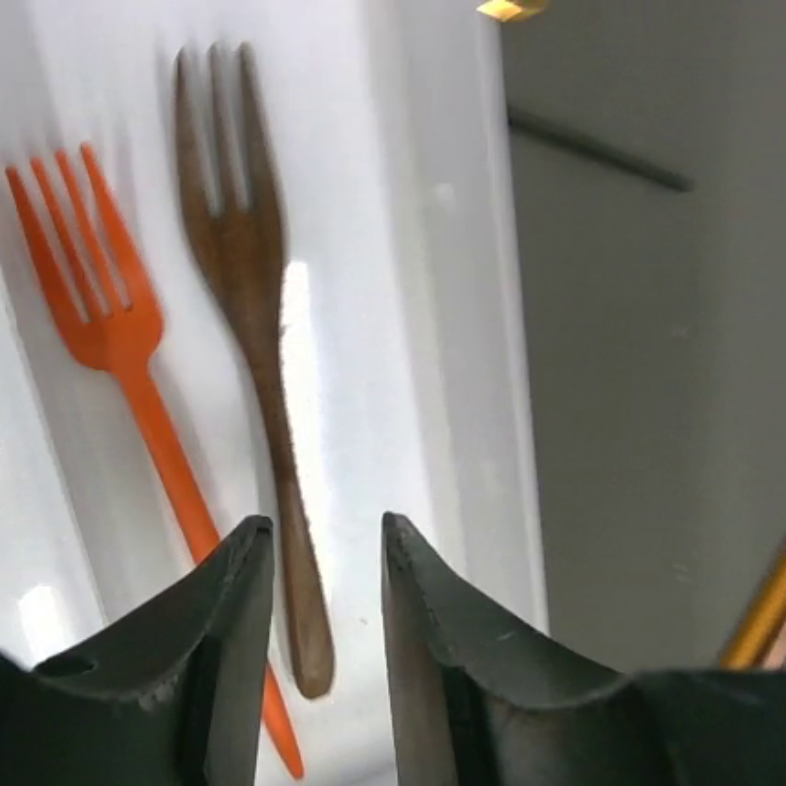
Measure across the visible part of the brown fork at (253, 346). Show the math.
Actual size ≈ 15.5 cm
Edges: (212, 96), (312, 696)
Size in the image = sqrt((312 - 212)^2 + (696 - 96)^2) = 608 px
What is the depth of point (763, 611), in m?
0.266
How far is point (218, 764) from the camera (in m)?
0.079
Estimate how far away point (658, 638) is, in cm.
25.6
